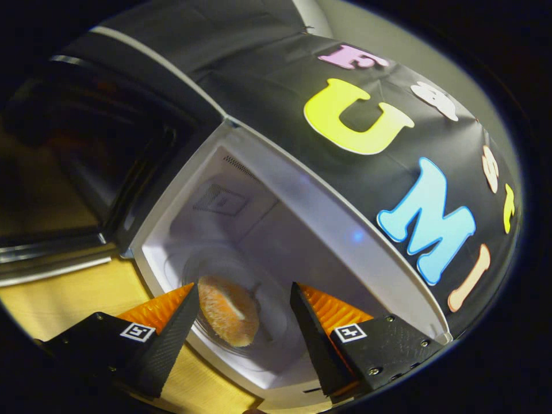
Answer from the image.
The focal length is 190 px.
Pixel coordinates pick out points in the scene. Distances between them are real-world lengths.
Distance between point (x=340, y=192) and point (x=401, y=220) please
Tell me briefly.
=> Best guess: 20.2 cm.
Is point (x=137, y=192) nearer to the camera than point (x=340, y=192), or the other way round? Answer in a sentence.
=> Point (x=137, y=192) is closest.
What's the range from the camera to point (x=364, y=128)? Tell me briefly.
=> Approximately 47.8 cm.
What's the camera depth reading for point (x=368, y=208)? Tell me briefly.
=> About 45.5 cm.
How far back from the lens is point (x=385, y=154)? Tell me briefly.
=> 46.0 cm or so.
